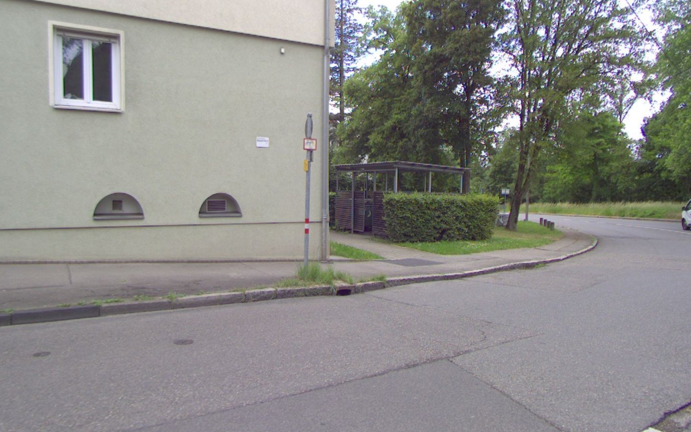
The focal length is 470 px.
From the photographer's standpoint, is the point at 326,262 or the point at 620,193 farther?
the point at 620,193

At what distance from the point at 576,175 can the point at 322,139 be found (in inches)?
2476

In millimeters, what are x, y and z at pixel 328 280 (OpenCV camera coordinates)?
(-321, 1114, 8501)

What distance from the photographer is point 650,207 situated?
141 feet

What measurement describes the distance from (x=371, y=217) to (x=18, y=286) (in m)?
13.8

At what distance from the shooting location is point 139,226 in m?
8.96

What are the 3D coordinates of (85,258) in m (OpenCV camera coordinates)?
(-4.85, 0.77, 8.37)

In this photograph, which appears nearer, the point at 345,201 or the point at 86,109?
the point at 86,109

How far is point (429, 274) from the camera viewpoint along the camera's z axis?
1029cm

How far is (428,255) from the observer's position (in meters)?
12.6

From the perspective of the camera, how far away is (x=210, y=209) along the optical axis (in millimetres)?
9742

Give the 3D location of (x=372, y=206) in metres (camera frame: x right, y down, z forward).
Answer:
(1.05, -0.39, 18.82)

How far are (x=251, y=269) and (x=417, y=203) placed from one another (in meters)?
9.30

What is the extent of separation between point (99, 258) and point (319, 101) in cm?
564

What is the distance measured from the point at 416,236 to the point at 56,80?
1277cm

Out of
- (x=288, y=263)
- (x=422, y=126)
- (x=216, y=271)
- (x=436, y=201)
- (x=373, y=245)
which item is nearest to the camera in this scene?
(x=216, y=271)

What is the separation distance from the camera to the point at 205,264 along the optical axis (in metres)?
8.98

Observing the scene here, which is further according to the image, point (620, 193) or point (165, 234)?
point (620, 193)

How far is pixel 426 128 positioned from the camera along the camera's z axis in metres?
26.9

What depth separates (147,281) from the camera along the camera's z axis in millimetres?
7074

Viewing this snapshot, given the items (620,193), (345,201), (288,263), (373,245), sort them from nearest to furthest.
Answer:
(288,263) < (373,245) < (345,201) < (620,193)

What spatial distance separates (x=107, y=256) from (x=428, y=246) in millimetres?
9332

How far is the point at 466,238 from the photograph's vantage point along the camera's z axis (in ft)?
56.1
